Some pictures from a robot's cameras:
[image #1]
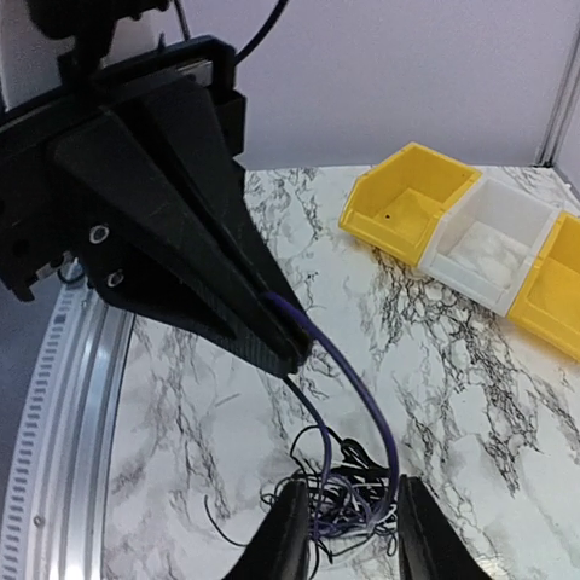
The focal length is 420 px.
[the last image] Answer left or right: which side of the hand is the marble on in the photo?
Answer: right
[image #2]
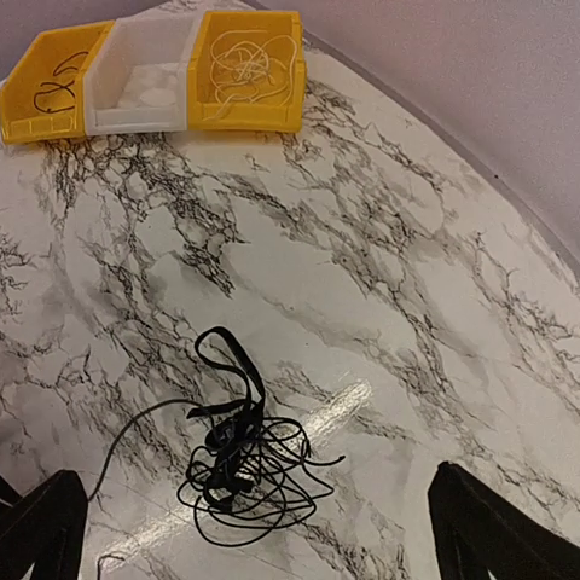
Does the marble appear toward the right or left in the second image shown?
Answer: right
